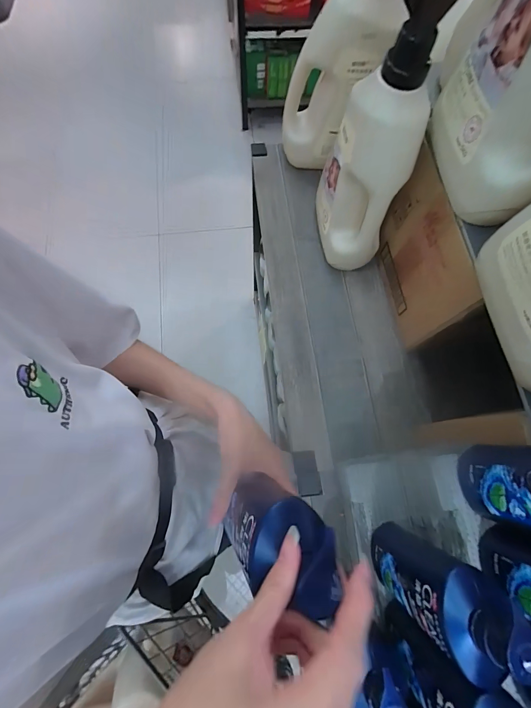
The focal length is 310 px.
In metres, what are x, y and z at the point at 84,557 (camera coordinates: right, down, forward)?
(-0.142, 0.160, 0.239)

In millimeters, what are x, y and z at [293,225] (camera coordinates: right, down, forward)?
(67, -305, 726)

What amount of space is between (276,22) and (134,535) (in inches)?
76.39

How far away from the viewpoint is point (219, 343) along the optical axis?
1738mm

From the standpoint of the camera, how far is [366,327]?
0.641 metres

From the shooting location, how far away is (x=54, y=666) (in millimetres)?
228

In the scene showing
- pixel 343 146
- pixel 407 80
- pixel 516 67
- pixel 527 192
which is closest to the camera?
pixel 516 67

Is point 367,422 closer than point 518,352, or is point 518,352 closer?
point 518,352

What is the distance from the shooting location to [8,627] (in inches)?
7.15

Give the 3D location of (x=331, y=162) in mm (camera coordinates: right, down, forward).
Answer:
(119, -345, 549)

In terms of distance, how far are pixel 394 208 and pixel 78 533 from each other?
0.648m

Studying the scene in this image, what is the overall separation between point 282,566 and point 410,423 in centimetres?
45.4

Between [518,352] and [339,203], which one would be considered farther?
[339,203]

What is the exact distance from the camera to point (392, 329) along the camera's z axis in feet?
2.084

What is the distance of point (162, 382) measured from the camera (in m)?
0.402

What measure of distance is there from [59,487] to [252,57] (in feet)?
6.636

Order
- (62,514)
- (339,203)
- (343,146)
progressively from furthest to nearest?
(339,203), (343,146), (62,514)

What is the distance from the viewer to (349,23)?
1.630 feet

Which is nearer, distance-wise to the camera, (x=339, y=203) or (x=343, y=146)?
(x=343, y=146)

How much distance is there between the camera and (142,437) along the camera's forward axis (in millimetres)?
309

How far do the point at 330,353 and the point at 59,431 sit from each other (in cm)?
50.0

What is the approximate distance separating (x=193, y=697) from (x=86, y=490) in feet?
0.491

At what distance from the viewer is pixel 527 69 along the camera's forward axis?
305mm
